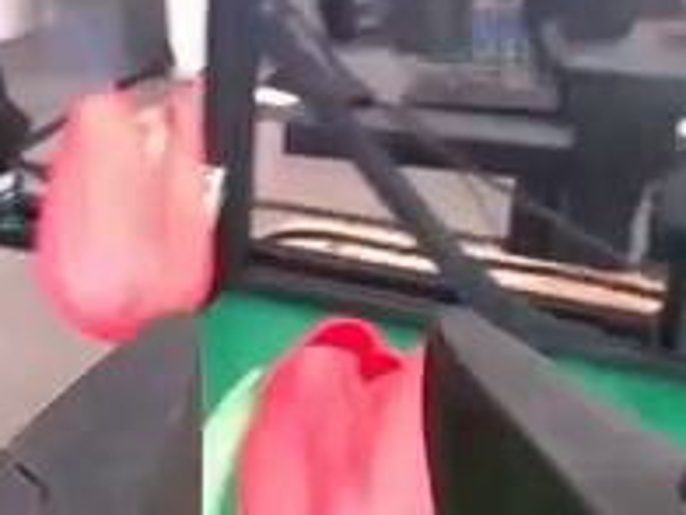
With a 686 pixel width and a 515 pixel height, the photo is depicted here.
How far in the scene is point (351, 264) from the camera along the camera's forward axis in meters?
0.963

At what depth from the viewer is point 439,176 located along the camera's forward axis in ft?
3.948

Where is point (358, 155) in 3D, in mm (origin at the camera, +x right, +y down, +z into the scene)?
(9, -78, 863)

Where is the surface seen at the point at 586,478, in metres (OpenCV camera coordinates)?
(0.015, 0.014, 0.075)

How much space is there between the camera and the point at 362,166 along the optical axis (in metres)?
0.865

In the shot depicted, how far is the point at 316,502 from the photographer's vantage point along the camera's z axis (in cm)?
17.7

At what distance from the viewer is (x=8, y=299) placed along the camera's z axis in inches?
107.22

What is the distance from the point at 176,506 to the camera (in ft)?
0.269

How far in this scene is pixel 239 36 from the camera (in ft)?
2.770

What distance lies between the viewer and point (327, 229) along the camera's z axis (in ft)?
3.387

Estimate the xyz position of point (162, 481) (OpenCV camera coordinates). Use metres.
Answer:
(-0.012, 0.015, 0.075)

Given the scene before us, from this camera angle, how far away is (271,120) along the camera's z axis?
897 mm
